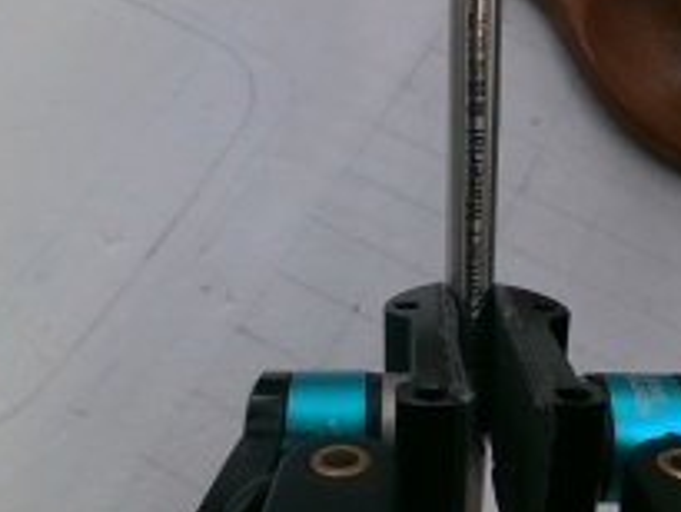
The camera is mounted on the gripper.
1. What is the depth value of point (x=94, y=257)? Answer in millimeters. Just the number.
197
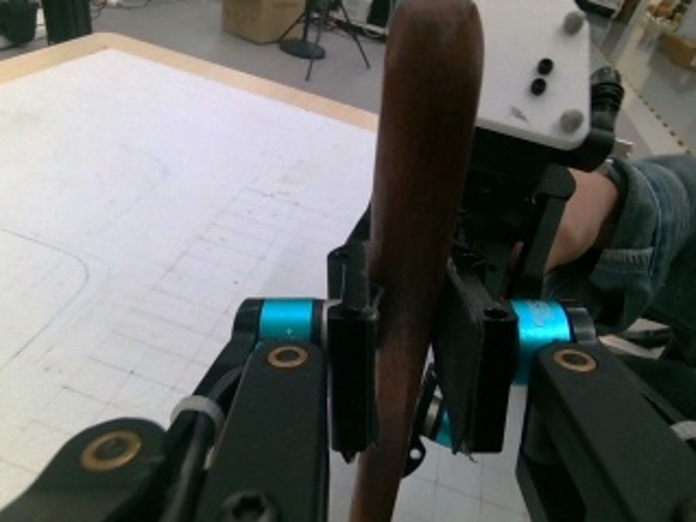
2. What is the depth value of the handle at (x=417, y=217)? Answer in millimeters. Just the number.
79
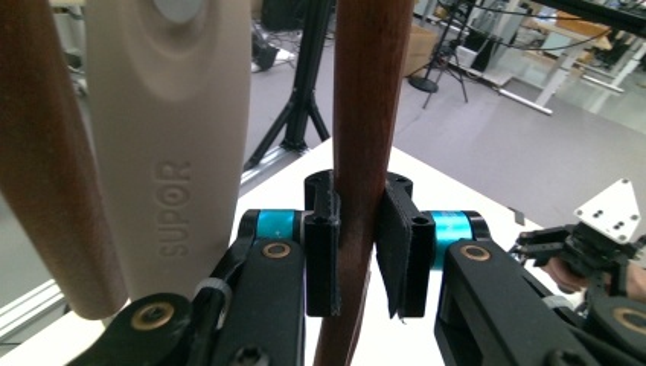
3. What is the depth value of point (x=594, y=156)? Answer in millimeters. Just the number.
2599
